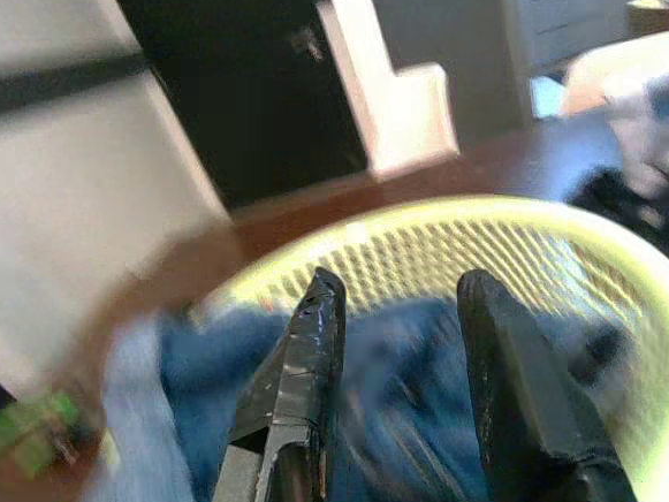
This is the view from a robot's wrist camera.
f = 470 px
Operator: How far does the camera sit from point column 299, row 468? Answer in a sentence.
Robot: From where the picture was taken, point column 299, row 468 is about 6.3 cm away.
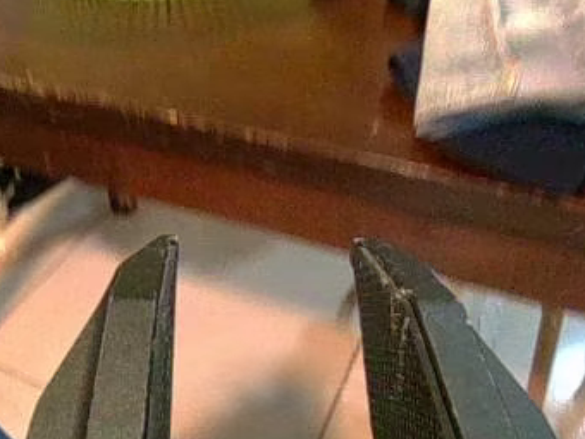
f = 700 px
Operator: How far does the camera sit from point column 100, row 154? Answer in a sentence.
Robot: From where the picture was taken, point column 100, row 154 is about 35.6 cm away.
